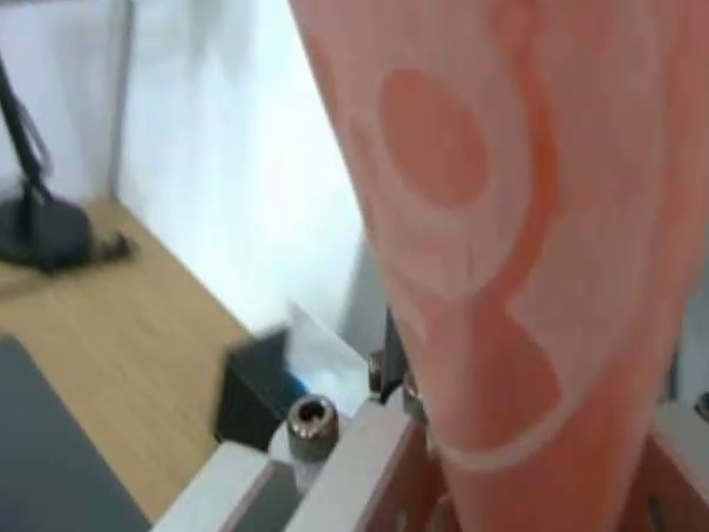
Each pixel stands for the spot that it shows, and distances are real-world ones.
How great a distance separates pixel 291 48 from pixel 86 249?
383 millimetres

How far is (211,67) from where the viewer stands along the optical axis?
872mm

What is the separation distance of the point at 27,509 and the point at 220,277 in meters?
0.376

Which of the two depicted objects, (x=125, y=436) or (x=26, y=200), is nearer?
(x=125, y=436)

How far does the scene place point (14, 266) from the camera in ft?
2.777

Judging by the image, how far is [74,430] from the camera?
67.7 cm

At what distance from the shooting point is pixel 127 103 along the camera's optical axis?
1.015 m

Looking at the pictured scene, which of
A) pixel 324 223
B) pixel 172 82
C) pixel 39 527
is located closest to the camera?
pixel 39 527

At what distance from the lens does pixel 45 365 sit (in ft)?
2.413

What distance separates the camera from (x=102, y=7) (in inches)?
38.13

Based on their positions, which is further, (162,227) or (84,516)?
(162,227)

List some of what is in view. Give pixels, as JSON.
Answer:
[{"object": "cup", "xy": [517, 181]}]

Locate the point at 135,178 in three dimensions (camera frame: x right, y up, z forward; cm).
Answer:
(-37.3, 11.4, 102.9)

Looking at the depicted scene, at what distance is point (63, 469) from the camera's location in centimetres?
63.9

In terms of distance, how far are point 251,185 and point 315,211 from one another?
12.5cm

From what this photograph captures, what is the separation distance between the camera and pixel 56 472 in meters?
0.633

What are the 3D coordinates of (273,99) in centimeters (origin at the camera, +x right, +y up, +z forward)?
(-10.9, 17.4, 80.1)

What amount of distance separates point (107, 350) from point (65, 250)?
0.158 m
